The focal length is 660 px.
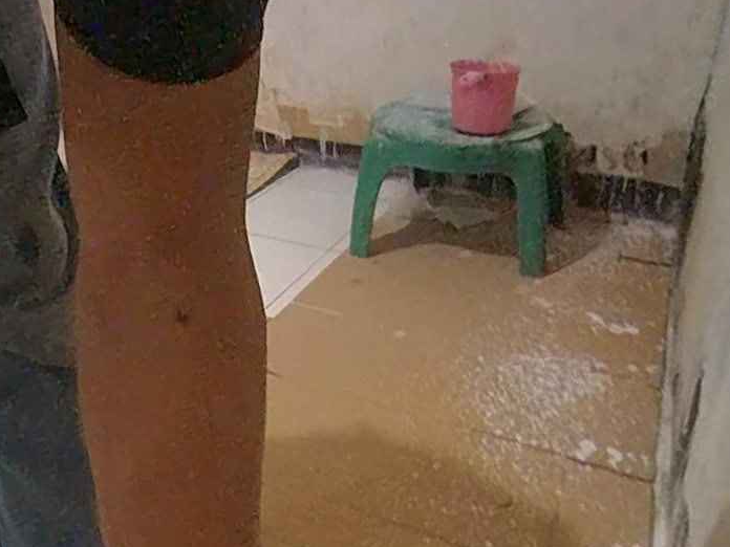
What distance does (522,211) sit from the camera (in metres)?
1.289

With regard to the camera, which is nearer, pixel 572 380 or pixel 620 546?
pixel 620 546

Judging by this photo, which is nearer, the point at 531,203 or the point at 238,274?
the point at 238,274

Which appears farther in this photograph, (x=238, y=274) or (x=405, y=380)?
(x=405, y=380)

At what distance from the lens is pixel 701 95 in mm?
1133

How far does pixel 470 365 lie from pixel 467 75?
1.675ft

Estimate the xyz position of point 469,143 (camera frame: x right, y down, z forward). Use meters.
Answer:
(0.186, -0.233, 1.167)

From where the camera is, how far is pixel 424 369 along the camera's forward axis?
103.0 cm

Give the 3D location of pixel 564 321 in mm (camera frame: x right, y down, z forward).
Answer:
(342, 82, 1123)

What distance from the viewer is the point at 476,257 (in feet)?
4.375

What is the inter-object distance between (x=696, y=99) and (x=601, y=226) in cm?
34.0

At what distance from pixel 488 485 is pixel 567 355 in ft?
1.001

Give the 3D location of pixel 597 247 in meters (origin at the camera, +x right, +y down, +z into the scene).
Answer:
(0.459, -0.051, 1.296)

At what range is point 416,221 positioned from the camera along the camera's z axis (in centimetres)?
146.0

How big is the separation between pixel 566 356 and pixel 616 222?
0.483m

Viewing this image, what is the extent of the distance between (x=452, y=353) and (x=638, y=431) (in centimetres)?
30.6

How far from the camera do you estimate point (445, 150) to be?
121.5 cm

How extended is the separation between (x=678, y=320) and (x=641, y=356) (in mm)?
108

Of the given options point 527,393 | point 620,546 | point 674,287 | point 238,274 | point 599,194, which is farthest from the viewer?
point 599,194

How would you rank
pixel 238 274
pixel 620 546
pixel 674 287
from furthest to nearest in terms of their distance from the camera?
pixel 674 287 → pixel 620 546 → pixel 238 274

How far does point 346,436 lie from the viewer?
0.897 m

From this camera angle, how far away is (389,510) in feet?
2.616

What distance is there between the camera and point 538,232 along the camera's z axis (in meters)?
1.266
